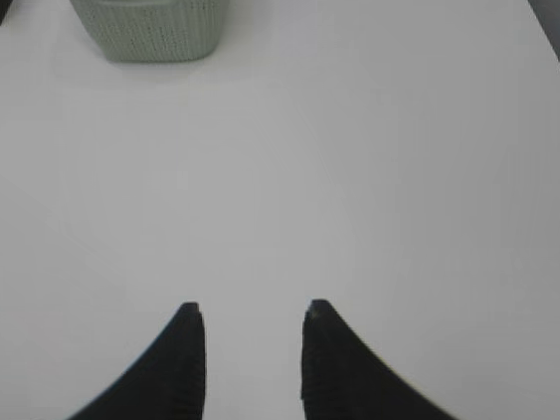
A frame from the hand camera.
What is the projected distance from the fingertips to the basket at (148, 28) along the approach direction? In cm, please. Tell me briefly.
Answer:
About 39.2 centimetres, forward only.
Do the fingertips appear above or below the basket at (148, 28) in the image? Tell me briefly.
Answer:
In the image, the fingertips are below the basket at (148, 28).
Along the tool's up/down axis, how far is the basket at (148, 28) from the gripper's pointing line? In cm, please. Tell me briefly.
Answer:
Target offset 4.1 centimetres up.
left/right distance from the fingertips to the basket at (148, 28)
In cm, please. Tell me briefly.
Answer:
8.8 centimetres to the left, roughly.
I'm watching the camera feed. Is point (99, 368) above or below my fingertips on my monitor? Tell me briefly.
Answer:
Point (99, 368) appears below the fingertips in the picture.
